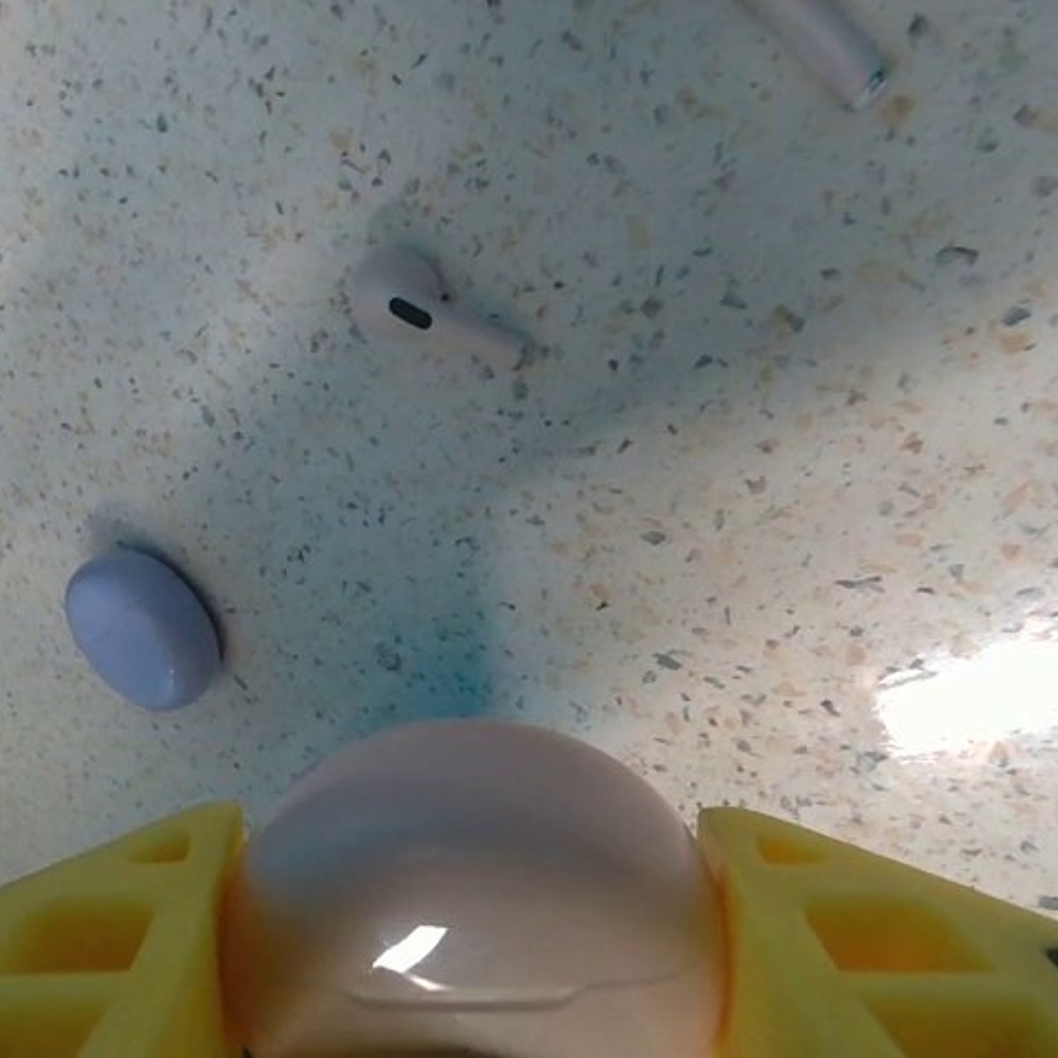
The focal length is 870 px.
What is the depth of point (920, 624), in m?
0.134
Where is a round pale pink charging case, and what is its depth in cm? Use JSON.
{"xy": [477, 871], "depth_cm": 7.3}
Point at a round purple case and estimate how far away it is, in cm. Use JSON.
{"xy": [144, 629], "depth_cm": 22.8}
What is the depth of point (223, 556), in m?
0.226
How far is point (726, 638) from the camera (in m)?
0.154
